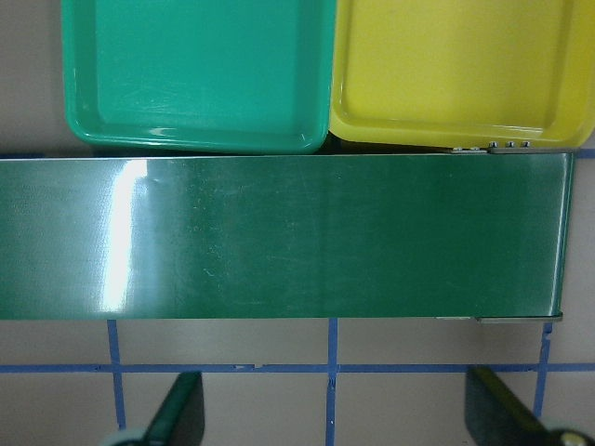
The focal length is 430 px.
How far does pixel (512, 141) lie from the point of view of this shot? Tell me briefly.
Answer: 41.1 cm, roughly.
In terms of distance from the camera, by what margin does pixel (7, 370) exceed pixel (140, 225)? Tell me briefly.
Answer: It's 10.5 cm farther away.
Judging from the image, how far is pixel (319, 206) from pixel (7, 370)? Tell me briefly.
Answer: They're about 41.1 cm apart.
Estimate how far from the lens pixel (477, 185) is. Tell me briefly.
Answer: 37.6 cm, roughly.
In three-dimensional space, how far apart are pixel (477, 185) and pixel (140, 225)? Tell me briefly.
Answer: Around 29.9 cm, point to point.
